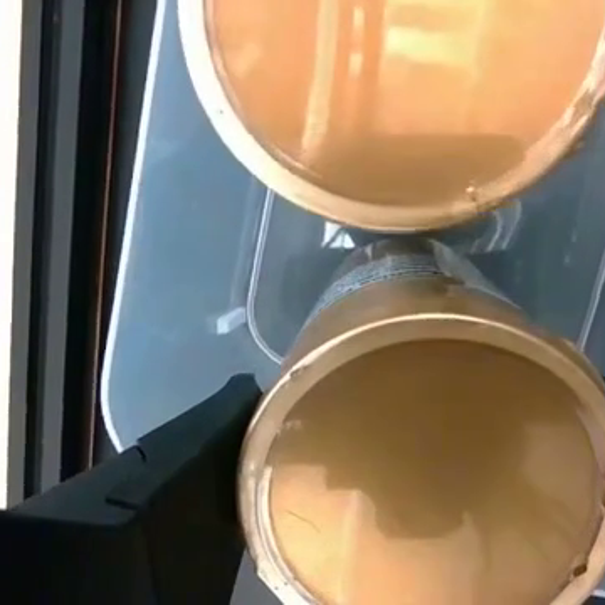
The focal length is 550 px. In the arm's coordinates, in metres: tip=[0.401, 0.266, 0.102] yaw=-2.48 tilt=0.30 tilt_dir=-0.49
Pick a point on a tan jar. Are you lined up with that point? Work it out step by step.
Tan jar: pixel (432, 454)
Going straight down, the gripper lands at: (416, 401)
Gap right in the picture ≈ 0.004 m
Gap up in the picture ≈ 0.001 m
Picture right, in the arm's axes = (cos(yaw), sin(yaw)) = (cos(-2.48), sin(-2.48)) = (-0.789, -0.614)
Picture up, in the arm's axes = (-sin(yaw), cos(yaw)) = (0.614, -0.789)
Move = gap right × picture right + gap up × picture up = 0.004 × (-0.789, -0.614) + 0.001 × (0.614, -0.789) = (-0.003, -0.003) m
New position = tip + move = (0.401, 0.266) + (-0.003, -0.003) = (0.398, 0.263) m
Length of the move = √((-0.003)² + (-0.003)²) = 0.004 m
Lined up (within 0.02 m)? 0.004 < 0.02, so yes
